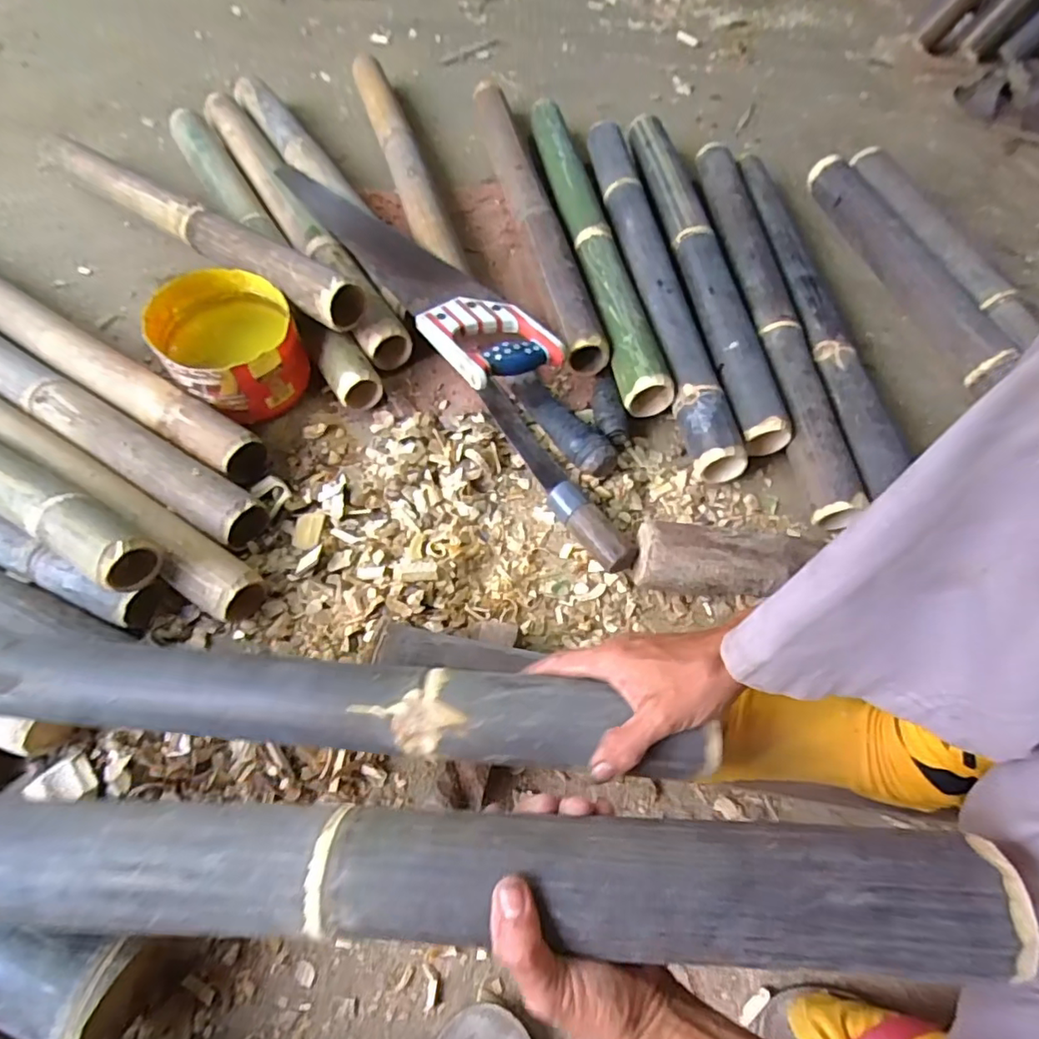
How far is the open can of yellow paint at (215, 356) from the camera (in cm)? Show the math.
Endpoints: (148, 346), (304, 346)
Physical span ≈ 18.2 cm
Span in the image = 304 - 148 = 156 px
Focal length ≈ 580 px
Distance from the camera = focal length · physical span / span in the image = 580 · 18.2 / 156 = 67.7 cm
